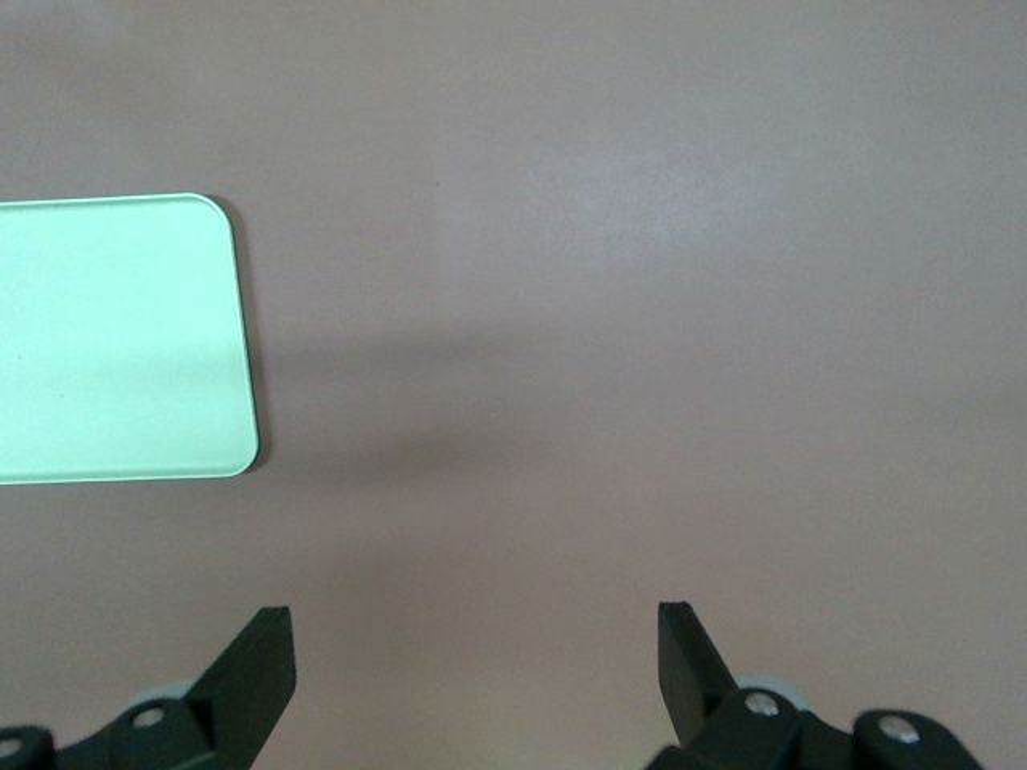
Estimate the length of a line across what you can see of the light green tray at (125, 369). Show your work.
Real size ≈ 26.6 cm
Edges: (119, 199), (129, 478)
Apparent size = √((129 - 119)² + (478 - 199)²) = 279 px
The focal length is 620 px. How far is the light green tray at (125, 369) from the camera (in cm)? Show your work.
Distance = focal length · real size / apparent size = 620 · 26.6 / 279 = 59.1 cm
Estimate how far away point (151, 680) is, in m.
0.658
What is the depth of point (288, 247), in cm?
56.8
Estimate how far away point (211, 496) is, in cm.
61.6
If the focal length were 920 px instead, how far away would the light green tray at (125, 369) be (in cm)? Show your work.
Distance = focal length · real size / apparent size = 920 · 26.6 / 279 = 87.7 cm
